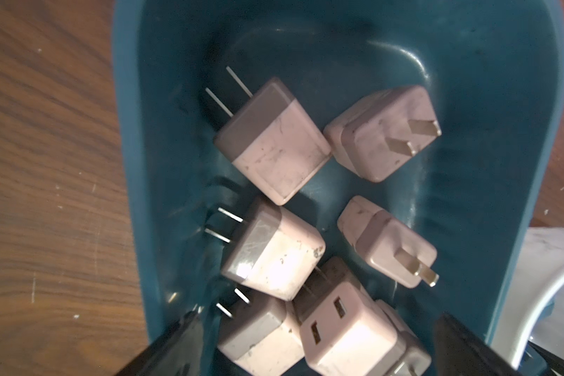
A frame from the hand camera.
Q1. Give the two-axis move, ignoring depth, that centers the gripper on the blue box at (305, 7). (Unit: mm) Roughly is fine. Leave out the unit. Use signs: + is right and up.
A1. (-4, 102)

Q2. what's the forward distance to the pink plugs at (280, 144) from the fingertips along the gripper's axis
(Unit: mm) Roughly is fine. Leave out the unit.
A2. 40

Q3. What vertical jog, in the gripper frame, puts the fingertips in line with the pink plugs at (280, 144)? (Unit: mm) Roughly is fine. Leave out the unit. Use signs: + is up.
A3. 49

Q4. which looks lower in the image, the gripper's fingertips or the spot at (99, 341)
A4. the spot at (99, 341)

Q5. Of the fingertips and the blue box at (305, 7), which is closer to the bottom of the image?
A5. the fingertips

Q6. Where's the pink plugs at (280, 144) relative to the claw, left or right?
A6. left

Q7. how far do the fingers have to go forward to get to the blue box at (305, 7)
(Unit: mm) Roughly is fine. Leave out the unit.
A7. 69

